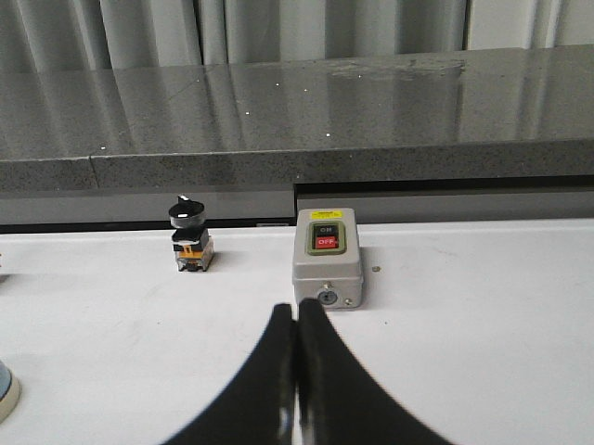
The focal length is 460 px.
Question: If I'm looking through this camera, how far away is the spot at (404, 196)? Give it in meters. Answer in JSON.
Answer: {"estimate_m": 0.514}

Question: Does the spot at (133, 73) fall at a range of less than 0.6 m from the camera? Answer in JSON.
Answer: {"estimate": false}

Question: From where this photo was taken, how far away is the spot at (181, 343)? Give it in meters. Answer in JSON.
Answer: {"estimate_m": 0.375}

Question: Give the depth of the spot at (31, 184) relative to the camera. Give it in meters. Answer in JSON.
Answer: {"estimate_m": 0.523}

Question: Estimate the camera's range to the spot at (94, 193). Give it in meters. Answer in JSON.
Answer: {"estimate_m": 0.539}

Question: What's the as-the-crow-flies distance from the spot at (442, 198) to the spot at (181, 343)? Give it in meters. Answer in JSON.
Answer: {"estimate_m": 0.316}

Question: Work out how far the spot at (442, 198) is from the camera's viewpoint. Give it in meters. Answer in JSON.
Answer: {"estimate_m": 0.512}

